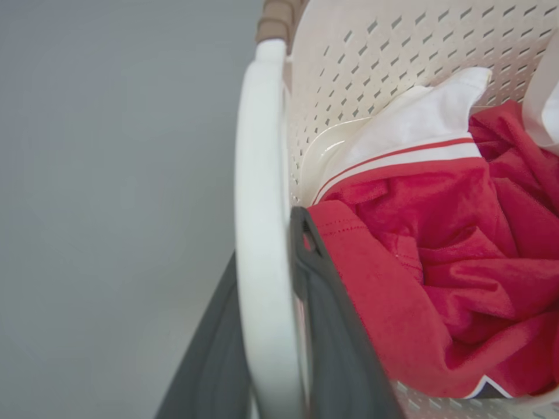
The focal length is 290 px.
The depth of point column 552, row 38 is 0.157m.
Point column 443, row 252 lies at roughly 0.169m from the camera.
Measured from the camera, point column 345, row 52 is 0.154m away.
